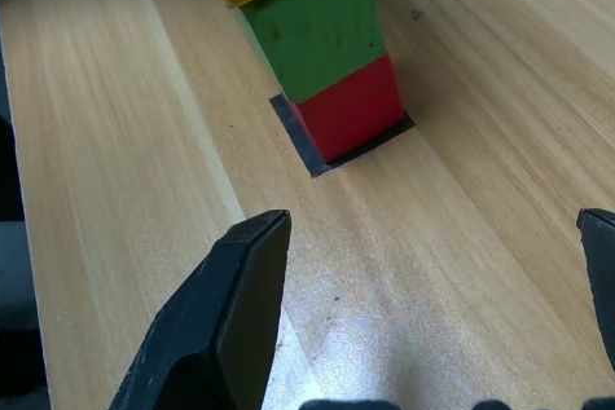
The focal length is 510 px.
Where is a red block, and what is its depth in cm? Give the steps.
Location: (351, 110)
Endpoints: (309, 135), (398, 87)
Size in the image = √((398 − 309)² + (135 − 87)²) = 101 px
Real size ≈ 4.0 cm
Depth = focal length × real size ÷ size in the image = 510 × 4.0 ÷ 101 = 20.2 cm
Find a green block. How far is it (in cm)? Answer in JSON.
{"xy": [319, 22], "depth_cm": 15.8}
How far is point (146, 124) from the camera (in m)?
0.244
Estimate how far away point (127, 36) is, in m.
0.282
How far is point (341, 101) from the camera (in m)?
0.189
